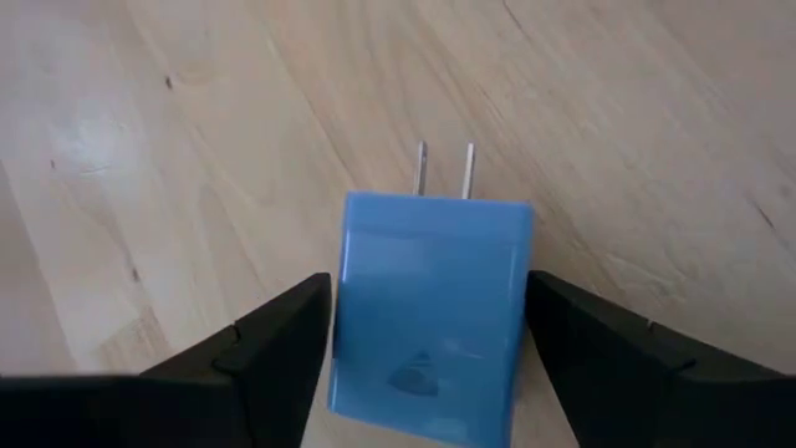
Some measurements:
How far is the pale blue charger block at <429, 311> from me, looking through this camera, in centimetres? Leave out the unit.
9.0
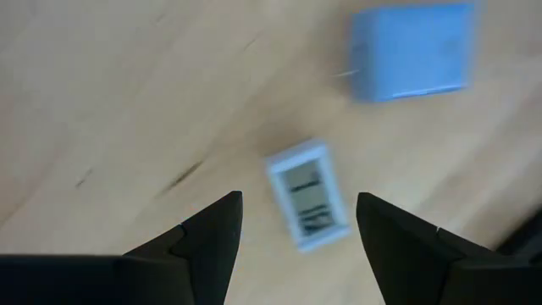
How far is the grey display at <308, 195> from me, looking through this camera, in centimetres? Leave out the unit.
15.9
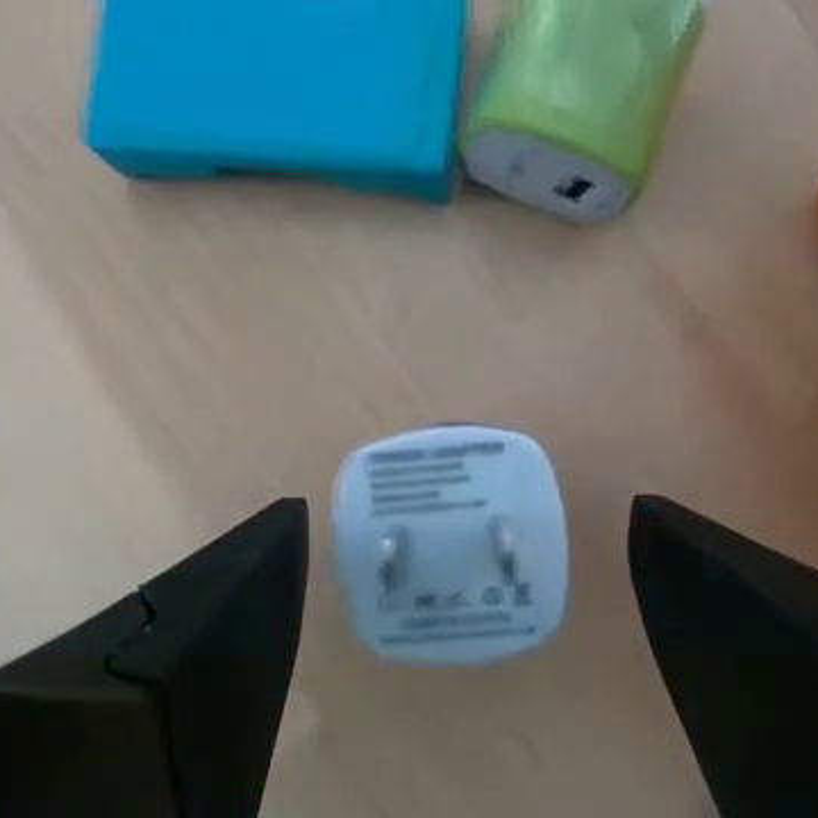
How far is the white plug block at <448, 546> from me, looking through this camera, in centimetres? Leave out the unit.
9.5
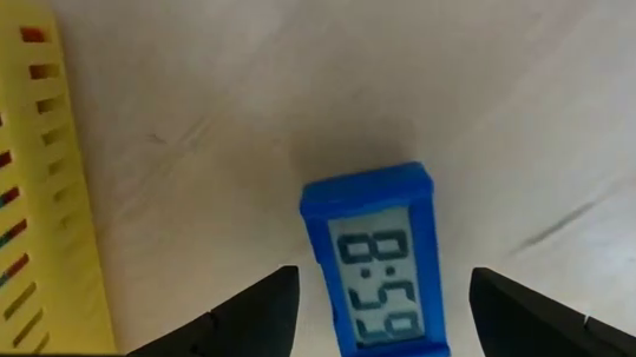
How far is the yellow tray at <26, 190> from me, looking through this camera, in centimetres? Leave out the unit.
8.5
